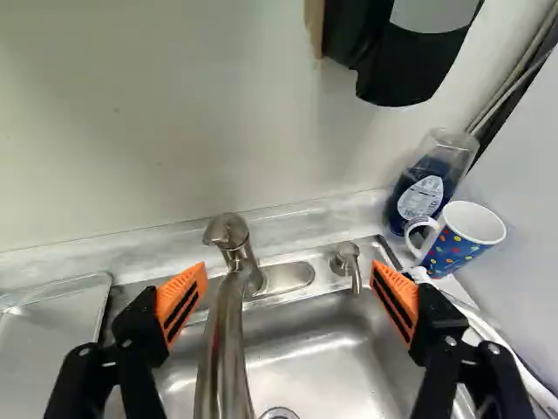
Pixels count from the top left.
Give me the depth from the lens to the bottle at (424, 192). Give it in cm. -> roughly 35.3 centimeters
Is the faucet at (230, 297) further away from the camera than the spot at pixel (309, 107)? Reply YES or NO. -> NO
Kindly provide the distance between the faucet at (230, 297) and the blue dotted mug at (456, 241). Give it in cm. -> roughly 33.9 centimeters
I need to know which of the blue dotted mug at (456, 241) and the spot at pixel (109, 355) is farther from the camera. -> the blue dotted mug at (456, 241)
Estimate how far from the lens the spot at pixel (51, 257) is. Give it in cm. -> roughly 35.0 centimeters
